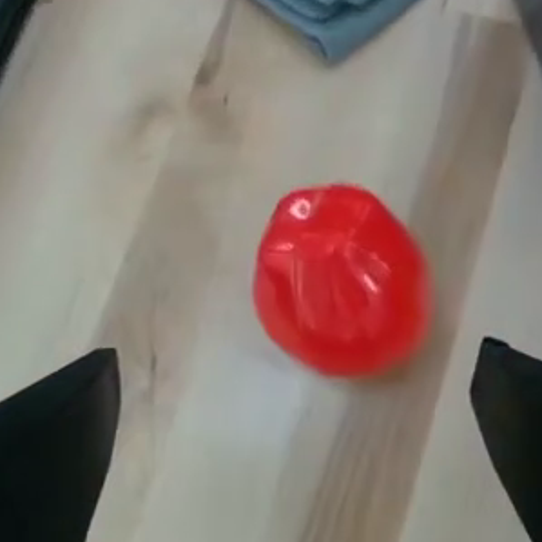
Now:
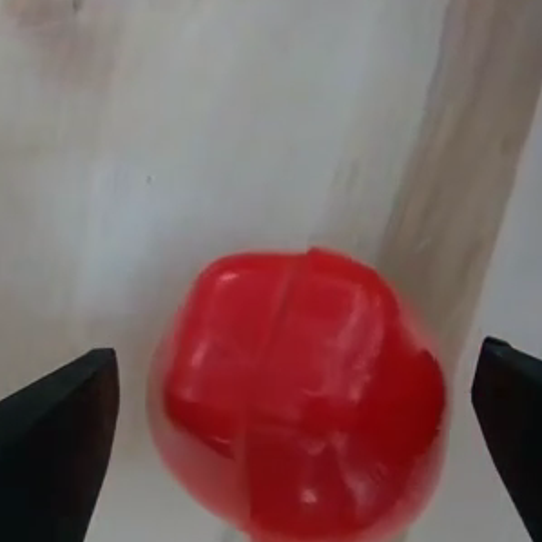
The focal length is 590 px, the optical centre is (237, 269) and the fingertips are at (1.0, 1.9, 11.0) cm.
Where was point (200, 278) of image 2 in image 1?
[277, 213]
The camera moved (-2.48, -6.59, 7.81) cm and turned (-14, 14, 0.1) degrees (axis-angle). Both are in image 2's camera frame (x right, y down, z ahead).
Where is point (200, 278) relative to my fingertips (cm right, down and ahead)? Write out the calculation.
Match in image 1: (277, 213)
Lens distortion: small
With the camera's turn undone = (277, 213) rotated by (14, -14, -0.1) degrees = (129, 58)
Parallax in y = 58 - 278 = -220 px
Pixels from centre = 58 - 269 = -211 px
Depth = (focal length * move down - pixels from centre * move ahead) / parallax = (590 * (-6.59) - (-211) * 7.81) / (-220) = (-3888.1 - (-1647.91)) / (-220) = -2240.19 / (-220) = 10.2 cm
Right of the camera = (x - centre x) * depth / focal length = (200 - 237) * 10.2 / 590 = -0.6 cm
Down from the camera = (y - centre y) * depth / focal length = (278 - 269) * 10.2 / 590 = 0.2 cm
Offset = (right, down, depth) - fingertips = (-0.6, 0.2, 10.2) - (1.0, 1.9, 11.0) = (-1.6, -1.7, -0.8) cm
Between the fingers? no
